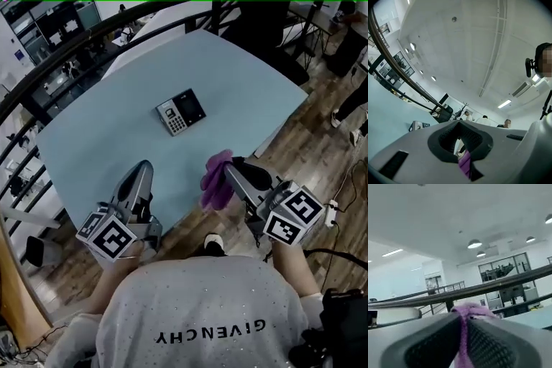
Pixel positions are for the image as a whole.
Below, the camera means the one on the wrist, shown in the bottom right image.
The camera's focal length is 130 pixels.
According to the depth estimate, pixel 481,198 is 3.42 m from the camera.
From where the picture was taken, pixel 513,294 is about 7.66 m away.
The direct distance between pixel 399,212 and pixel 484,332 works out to 3.54 m.
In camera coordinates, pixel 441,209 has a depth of 3.57 m.
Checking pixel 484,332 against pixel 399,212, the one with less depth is pixel 484,332.
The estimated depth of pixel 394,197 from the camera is 2.54 m.
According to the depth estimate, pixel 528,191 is 3.27 m from the camera.
